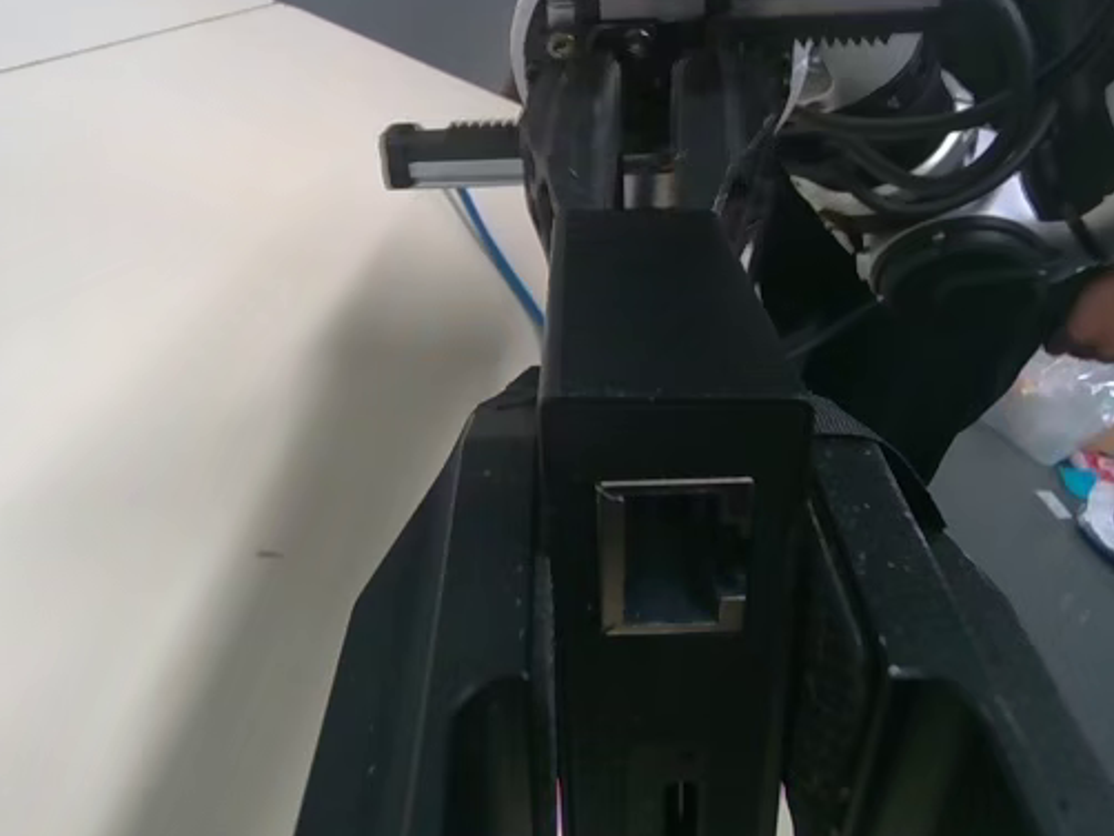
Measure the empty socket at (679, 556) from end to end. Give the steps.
Actual size ≈ 1.1 cm
Endpoints: (600, 559), (747, 554)
Apparent size = sqrt((747 - 600)^2 + (559 - 554)^2) = 147 px
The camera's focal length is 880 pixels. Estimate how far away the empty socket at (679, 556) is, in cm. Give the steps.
Distance from the camera = focal length * actual size / apparent size = 880 * 1.1 / 147 = 6.6 cm
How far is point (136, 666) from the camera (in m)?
0.18
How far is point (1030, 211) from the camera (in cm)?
32.5
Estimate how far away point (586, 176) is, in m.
0.14
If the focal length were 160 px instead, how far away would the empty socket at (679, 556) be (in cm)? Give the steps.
Distance from the camera = focal length * actual size / apparent size = 160 * 1.1 / 147 = 1.2 cm
